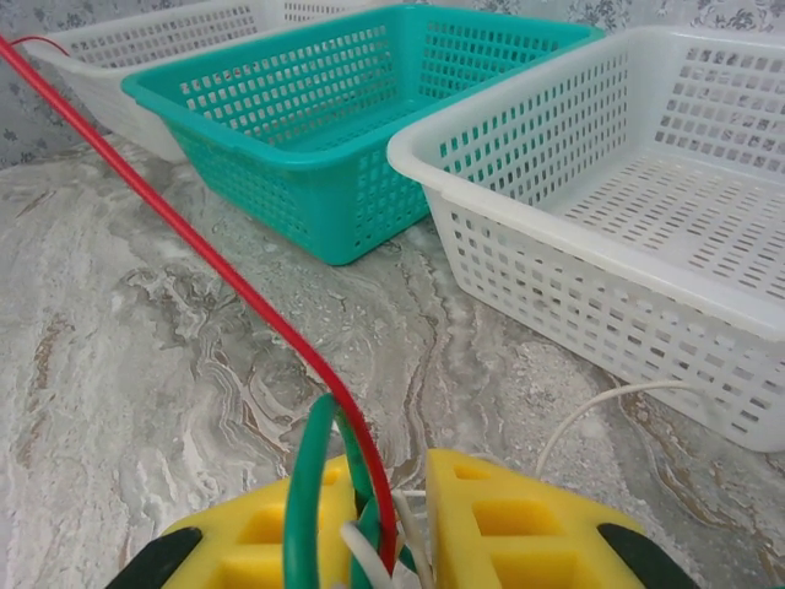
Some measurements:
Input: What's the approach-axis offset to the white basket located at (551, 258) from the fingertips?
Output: 13.7 centimetres.
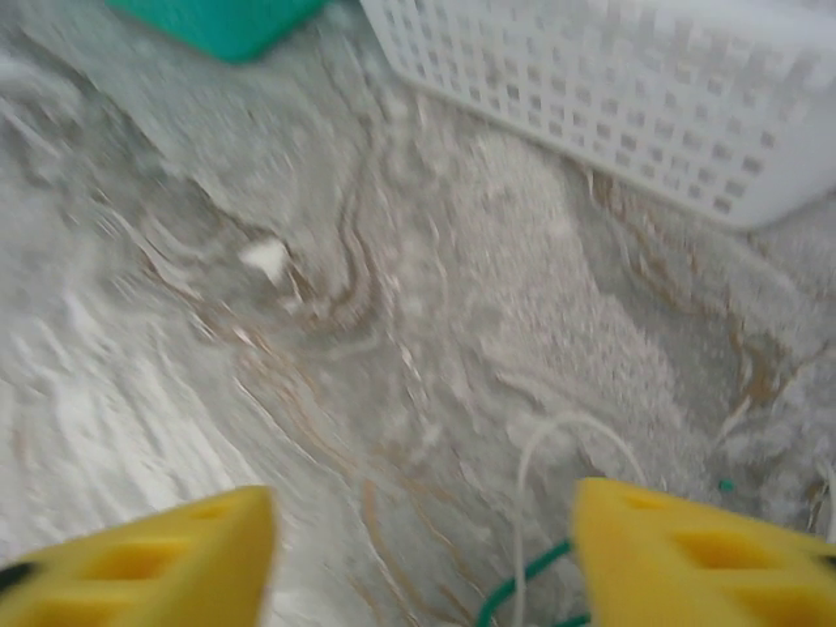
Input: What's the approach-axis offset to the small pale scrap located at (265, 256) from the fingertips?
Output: 14.0 centimetres.
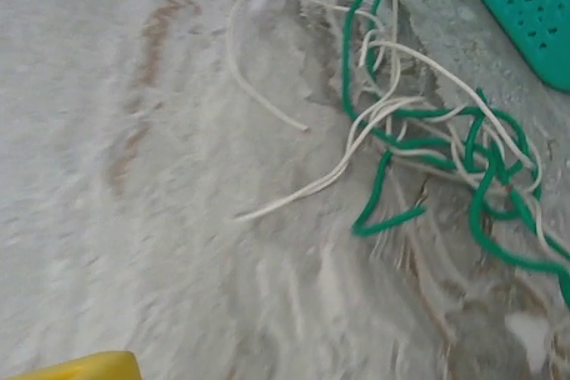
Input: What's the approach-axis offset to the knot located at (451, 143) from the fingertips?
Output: 14.2 centimetres.
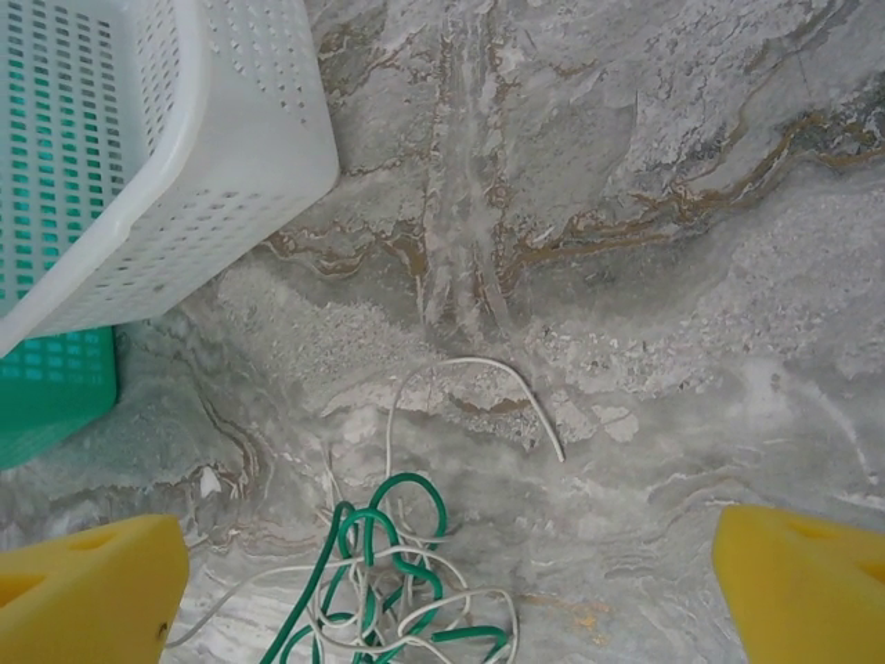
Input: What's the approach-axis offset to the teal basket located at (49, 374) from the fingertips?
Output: 24.5 centimetres.
